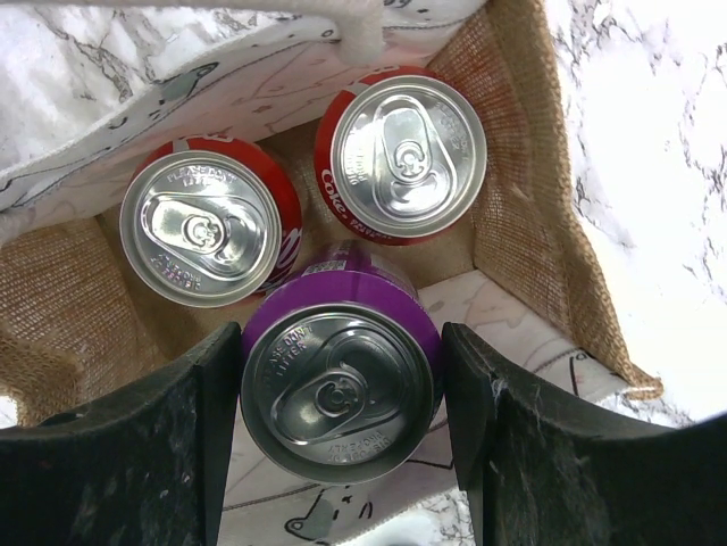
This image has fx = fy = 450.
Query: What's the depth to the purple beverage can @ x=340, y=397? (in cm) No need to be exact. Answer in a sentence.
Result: It's roughly 12 centimetres from the lens.
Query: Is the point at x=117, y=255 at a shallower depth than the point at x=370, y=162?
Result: no
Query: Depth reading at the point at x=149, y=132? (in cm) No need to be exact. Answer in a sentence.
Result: It's about 15 centimetres away.
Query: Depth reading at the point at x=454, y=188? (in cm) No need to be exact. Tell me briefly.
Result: 16 centimetres, roughly.
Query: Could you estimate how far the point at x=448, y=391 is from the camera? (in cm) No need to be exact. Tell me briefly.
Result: 13 centimetres from the camera.
